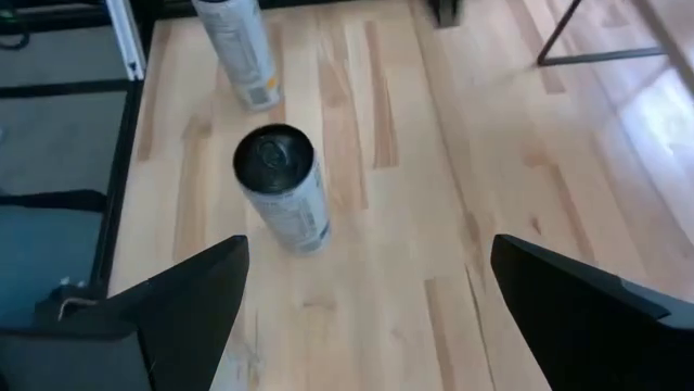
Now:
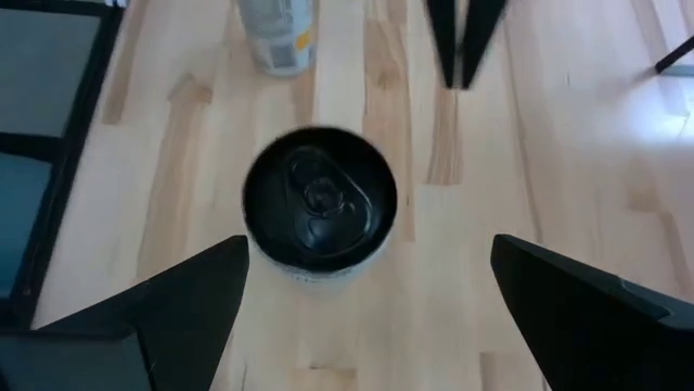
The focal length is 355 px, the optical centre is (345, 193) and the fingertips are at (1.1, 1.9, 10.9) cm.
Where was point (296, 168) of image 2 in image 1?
[259, 148]
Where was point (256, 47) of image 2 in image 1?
[239, 92]
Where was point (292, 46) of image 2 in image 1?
[264, 87]
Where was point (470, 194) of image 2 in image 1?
[407, 172]
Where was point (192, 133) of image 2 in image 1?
[201, 159]
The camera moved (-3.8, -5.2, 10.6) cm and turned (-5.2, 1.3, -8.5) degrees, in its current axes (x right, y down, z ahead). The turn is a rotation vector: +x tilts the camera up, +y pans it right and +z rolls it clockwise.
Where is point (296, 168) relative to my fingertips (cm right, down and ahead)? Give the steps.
In image 1: (259, 148)
Lens distortion: small
Corrected for the turn = (259, 148) rotated by (5.2, -1.3, 8.5) degrees = (259, 101)
Shift in y = 101 - 168 = -67 px
Pixels from centre = 101 - 193 = -92 px
Depth = (focal length * move down - pixels from centre * move ahead) / shift = (355 * (-5.2) - (-92) * 10.6) / (-67) = (-1846 - (-975.2)) / (-67) = -870.8 / (-67) = 13.0 cm
Right of the camera = (x - centre x) * depth / focal length = (296 - 345) * 13.0 / 355 = -1.8 cm
Down from the camera = (y - centre y) * depth / focal length = (168 - 193) * 13.0 / 355 = -0.9 cm
Offset = (right, down, depth) - fingertips = (-1.8, -0.9, 13.0) - (1.1, 1.9, 10.9) = (-2.9, -2.8, 2.1) cm
Would the fingertips close on that exact spot? no
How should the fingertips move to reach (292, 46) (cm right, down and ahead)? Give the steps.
In image 1: (264, 87)
Lens distortion: small
Corrected for the turn = (264, 87) rotated by (5.2, -1.3, 8.5) degrees = (272, 38)
Shift in x = 272 - 292 = -20 px
Pixels from centre = 272 - 345 = -73 px
Depth = (focal length * move right - pixels from centre * move ahead) / shift = (355 * (-3.8) - (-73) * 10.6) / (-20) = (-1349 - (-773.8)) / (-20) = -575.2 / (-20) = 28.8 cm
Right of the camera = (x - centre x) * depth / focal length = (292 - 345) * 28.8 / 355 = -4.3 cm
Down from the camera = (y - centre y) * depth / focal length = (46 - 193) * 28.8 / 355 = -11.9 cm
Offset = (right, down, depth) - fingertips = (-4.3, -11.9, 28.8) - (1.1, 1.9, 10.9) = (-5.4, -13.8, 17.9) cm
Would the fingertips close on that exact spot? no
